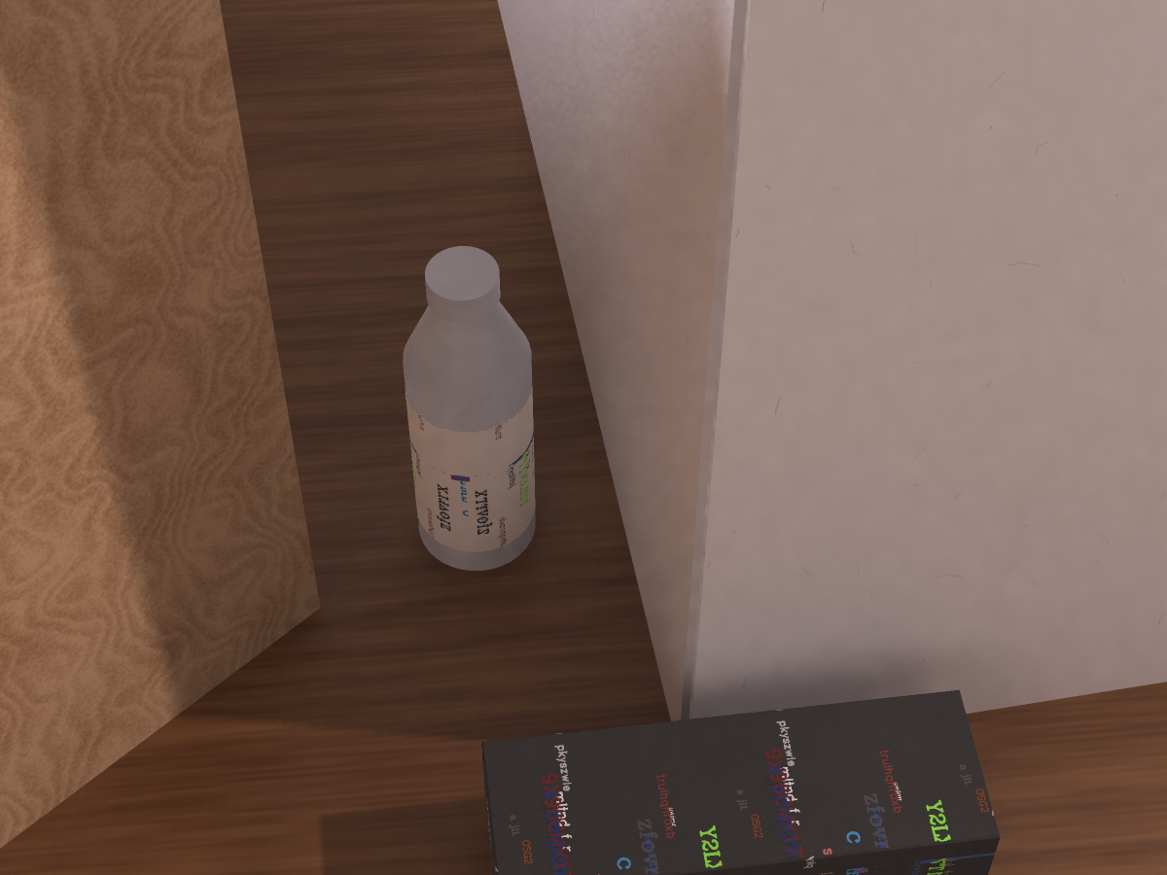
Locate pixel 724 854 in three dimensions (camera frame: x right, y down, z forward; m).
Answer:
(0.054, 0.158, 0.815)

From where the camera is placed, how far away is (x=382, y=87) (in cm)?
118.1

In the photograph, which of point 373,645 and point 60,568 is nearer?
point 60,568

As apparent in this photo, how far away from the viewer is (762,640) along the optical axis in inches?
33.71

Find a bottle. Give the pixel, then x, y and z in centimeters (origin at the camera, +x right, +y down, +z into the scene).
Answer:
(470, 416), at (-4.7, -0.9, 89.2)

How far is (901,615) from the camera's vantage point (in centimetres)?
86.1

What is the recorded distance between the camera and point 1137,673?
3.063ft

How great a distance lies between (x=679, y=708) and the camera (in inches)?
35.45

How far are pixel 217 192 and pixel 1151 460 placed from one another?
35.9cm

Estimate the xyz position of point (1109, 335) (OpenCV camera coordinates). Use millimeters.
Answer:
(182, -35, 742)

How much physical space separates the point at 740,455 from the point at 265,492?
223mm

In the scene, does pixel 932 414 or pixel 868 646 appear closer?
pixel 932 414

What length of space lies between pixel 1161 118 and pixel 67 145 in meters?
0.343

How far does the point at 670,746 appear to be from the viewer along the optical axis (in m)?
0.845

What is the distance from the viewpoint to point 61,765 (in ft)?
2.917

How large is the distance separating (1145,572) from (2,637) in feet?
1.480

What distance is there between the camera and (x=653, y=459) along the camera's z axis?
2.870 ft
